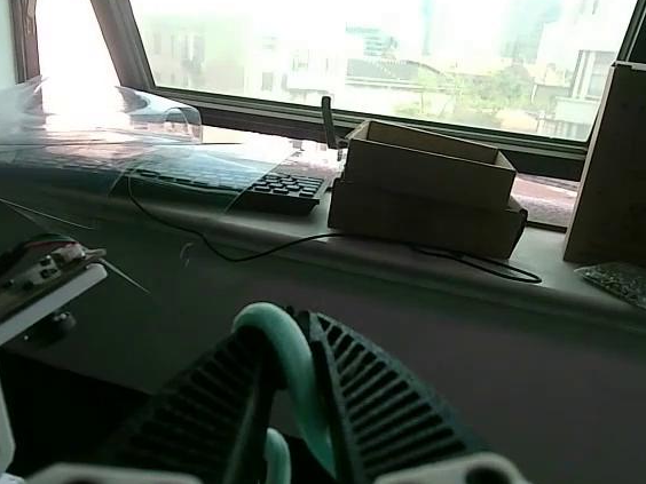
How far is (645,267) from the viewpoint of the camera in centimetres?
55.6

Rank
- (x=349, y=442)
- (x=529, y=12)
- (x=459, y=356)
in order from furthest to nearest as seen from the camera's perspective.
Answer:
(x=529, y=12)
(x=459, y=356)
(x=349, y=442)

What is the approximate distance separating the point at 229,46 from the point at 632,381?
928 mm

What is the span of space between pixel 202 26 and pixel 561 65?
701 mm

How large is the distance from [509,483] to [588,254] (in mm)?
565

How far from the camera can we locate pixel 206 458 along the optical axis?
0.088 meters

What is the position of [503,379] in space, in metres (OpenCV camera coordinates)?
(0.188, 0.144, 0.534)

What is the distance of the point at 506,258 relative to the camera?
0.563m

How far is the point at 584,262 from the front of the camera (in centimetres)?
57.2

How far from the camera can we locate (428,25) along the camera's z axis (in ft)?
3.040

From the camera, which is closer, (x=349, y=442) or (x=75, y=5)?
(x=349, y=442)

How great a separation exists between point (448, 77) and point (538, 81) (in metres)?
0.158

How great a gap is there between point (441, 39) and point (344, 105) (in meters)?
0.222

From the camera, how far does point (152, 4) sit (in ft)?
3.590

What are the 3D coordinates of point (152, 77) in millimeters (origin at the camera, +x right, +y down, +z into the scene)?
(-372, -362, 1150)

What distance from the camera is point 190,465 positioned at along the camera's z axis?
0.282 feet

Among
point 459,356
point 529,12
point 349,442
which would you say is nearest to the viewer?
point 349,442

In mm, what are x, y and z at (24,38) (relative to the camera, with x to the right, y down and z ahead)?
(-593, -406, 1050)

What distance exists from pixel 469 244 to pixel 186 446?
0.508 meters

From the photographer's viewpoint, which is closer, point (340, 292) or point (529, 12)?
point (340, 292)

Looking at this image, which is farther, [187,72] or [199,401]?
[187,72]

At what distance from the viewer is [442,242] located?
22.31 inches

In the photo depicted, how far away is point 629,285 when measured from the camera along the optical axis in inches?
20.23
